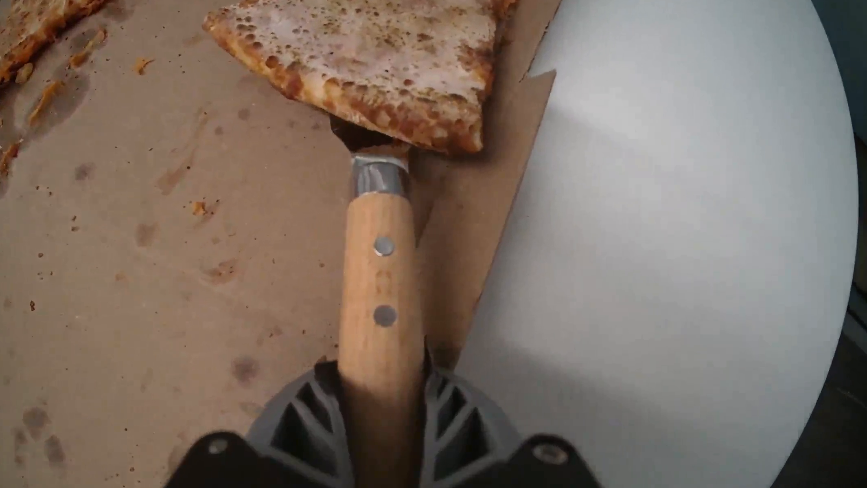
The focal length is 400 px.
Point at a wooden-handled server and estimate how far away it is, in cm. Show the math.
Position in the image: (382, 324)
Opposite edges: (338, 352), (423, 350)
Size in the image = sqrt((423 - 338)^2 + (352 - 350)^2) = 85 px
True size ≈ 2.1 cm
Depth = focal length * true size / size in the image = 400 * 2.1 / 85 = 9.9 cm
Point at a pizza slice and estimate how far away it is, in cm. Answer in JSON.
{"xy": [396, 54], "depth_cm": 14.4}
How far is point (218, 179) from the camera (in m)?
0.168
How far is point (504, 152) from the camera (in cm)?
14.5
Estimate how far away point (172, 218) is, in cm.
16.5
